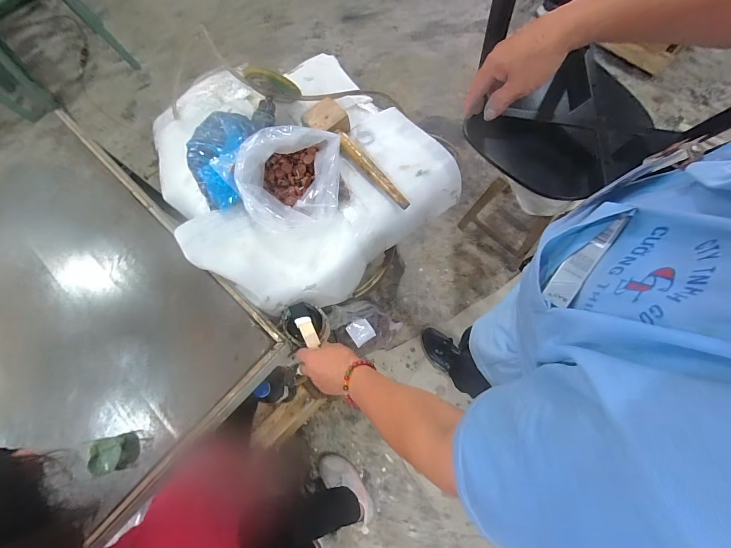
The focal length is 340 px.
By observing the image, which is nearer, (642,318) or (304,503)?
(642,318)

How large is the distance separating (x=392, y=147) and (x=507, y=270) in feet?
2.83

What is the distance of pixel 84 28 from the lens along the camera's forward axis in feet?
5.81

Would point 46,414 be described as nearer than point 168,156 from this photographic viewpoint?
Yes

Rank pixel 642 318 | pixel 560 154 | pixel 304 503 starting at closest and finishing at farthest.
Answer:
pixel 642 318
pixel 560 154
pixel 304 503

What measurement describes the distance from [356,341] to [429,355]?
0.29 meters

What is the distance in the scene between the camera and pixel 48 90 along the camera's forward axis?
170.2 cm

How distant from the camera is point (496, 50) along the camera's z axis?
39.3 cm

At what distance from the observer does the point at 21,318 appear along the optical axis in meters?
0.62

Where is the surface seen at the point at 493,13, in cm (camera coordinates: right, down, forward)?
(22.9, -46.7, 60.1)

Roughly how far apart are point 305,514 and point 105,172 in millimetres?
1045

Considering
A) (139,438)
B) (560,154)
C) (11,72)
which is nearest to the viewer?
(139,438)

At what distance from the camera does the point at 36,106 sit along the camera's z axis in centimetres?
163.1

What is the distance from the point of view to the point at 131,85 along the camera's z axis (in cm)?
169.0

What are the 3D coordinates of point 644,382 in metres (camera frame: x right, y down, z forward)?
(0.112, 0.044, 0.135)

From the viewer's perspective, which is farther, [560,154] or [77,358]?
[560,154]

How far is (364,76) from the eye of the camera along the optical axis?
1.70 meters

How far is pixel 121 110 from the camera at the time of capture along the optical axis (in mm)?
1682

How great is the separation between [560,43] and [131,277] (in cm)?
77.5

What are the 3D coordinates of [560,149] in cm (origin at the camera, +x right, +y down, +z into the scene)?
(48.0, -30.6, 82.5)

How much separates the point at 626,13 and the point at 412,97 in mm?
1394

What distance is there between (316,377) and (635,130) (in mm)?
893

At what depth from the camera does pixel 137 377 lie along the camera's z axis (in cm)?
60.2
